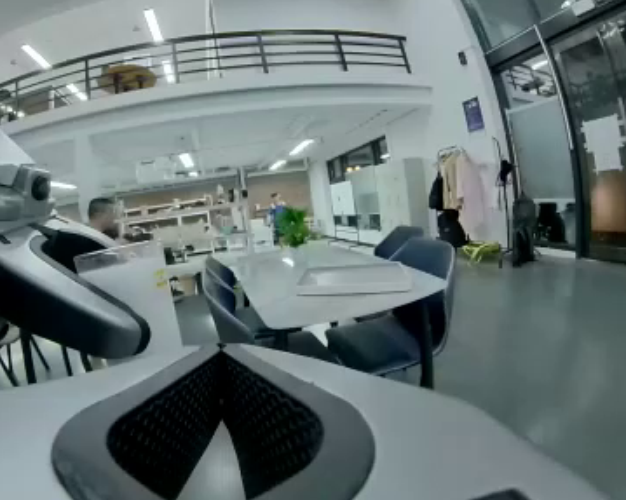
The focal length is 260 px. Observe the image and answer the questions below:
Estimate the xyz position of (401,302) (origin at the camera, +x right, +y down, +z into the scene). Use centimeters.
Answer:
(25.8, 15.0, 79.3)

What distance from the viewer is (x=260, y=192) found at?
277.32 inches

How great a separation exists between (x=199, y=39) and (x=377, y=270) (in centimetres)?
379.7

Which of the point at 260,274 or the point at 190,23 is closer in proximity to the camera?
the point at 260,274

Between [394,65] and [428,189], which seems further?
[428,189]

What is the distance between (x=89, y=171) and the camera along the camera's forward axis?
7.729 ft

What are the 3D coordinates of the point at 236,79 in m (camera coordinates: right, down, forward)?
(-0.845, -2.152, 2.807)

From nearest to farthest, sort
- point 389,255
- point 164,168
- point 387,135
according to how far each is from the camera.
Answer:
point 389,255 < point 164,168 < point 387,135

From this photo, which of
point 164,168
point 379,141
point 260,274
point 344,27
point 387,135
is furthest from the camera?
point 379,141

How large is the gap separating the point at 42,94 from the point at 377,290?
187.55 inches

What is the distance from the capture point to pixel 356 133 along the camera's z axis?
607.0 centimetres

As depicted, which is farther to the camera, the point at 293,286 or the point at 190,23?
the point at 190,23

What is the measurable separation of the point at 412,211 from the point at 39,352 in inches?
205.87

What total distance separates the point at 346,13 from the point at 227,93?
2792mm

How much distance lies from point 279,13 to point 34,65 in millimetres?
5827

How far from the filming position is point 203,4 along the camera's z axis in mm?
3598

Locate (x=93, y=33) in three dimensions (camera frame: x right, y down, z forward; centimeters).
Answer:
(-422.8, -457.5, 307.0)

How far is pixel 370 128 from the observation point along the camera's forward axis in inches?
219.70

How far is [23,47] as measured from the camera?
224.9 centimetres

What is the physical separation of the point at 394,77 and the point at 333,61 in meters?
0.964

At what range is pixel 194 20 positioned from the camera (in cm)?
393.6

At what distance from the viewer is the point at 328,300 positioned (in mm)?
850

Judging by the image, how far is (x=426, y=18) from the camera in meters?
3.386
